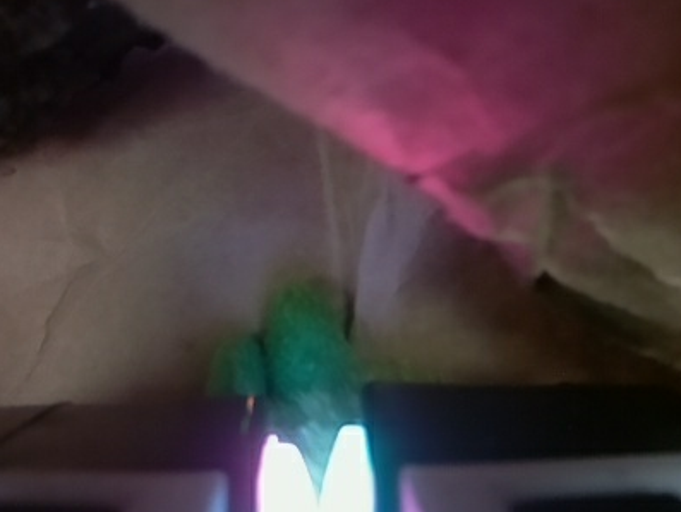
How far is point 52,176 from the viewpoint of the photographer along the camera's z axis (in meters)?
0.069

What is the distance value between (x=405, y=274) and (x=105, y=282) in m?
0.041

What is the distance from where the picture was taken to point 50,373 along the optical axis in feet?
0.232

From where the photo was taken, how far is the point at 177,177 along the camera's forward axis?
0.245 ft

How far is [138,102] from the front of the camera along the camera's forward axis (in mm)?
72

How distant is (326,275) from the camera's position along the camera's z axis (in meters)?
0.079

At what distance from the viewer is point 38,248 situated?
6.9 cm

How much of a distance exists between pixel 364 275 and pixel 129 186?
3.4cm

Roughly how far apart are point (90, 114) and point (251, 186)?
0.023 m

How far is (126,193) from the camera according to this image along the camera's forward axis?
0.235 ft

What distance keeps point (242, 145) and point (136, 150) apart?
0.047ft

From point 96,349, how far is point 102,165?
0.94 inches

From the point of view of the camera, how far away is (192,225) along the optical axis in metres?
0.075

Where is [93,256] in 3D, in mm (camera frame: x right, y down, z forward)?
(-32, 0, 71)

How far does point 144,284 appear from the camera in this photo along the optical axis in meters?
0.073

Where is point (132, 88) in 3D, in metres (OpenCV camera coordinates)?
(-0.027, -0.022, 0.072)

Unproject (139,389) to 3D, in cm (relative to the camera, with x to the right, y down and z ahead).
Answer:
(-2.7, 1.8, 7.4)
